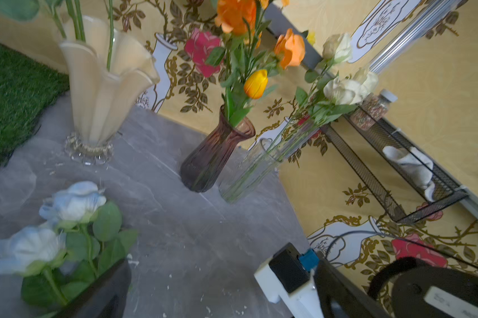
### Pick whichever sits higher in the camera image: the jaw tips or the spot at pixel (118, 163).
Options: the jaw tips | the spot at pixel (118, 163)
the spot at pixel (118, 163)

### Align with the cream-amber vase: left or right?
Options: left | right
left

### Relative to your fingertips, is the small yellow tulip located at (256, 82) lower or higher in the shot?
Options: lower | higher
higher

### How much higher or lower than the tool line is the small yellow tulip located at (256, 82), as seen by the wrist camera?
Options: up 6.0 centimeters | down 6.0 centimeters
up 6.0 centimeters

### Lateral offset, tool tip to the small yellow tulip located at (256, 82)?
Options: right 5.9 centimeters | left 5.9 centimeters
right 5.9 centimeters

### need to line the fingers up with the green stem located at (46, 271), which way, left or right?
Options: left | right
left

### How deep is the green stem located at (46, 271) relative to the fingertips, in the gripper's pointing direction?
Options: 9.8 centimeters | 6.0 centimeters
9.8 centimeters

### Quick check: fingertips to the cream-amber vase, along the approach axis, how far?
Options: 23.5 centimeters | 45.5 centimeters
23.5 centimeters

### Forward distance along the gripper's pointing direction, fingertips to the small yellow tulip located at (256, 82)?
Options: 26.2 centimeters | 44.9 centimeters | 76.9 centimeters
26.2 centimeters

